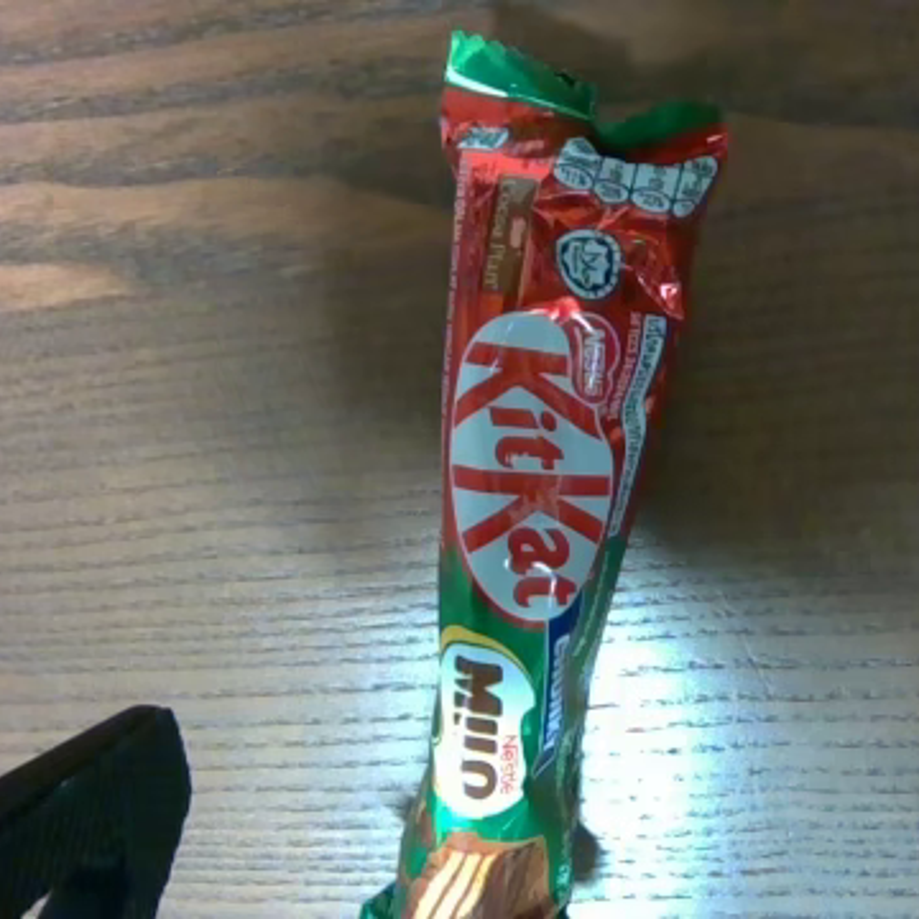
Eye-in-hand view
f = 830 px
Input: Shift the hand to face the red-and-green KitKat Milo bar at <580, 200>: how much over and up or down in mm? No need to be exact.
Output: 5 right, then 56 up
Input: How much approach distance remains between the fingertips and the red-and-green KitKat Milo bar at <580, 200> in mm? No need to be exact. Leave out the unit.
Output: 36
